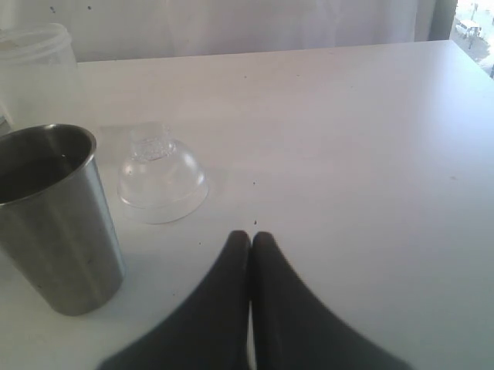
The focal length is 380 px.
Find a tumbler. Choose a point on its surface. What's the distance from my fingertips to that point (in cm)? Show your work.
Where the fingertips would meet: at (250, 275), depth ~ 12.0 cm
Tumbler: at (54, 216), depth ~ 22.9 cm
Forward = object depth - fingertip depth = 22.9 - 12.0 = 10.9 cm
Right of the fingertips ~ -11.6 cm
Down from the fingertips ~ -0.5 cm
Distance = sqrt(forward**2 + right**2 + down**2) = sqrt(10.9**2 + (-11.6)**2 + (-0.5)**2) = 15.9 cm
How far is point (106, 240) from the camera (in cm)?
28.1
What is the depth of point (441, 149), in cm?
43.3
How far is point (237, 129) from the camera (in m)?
0.510
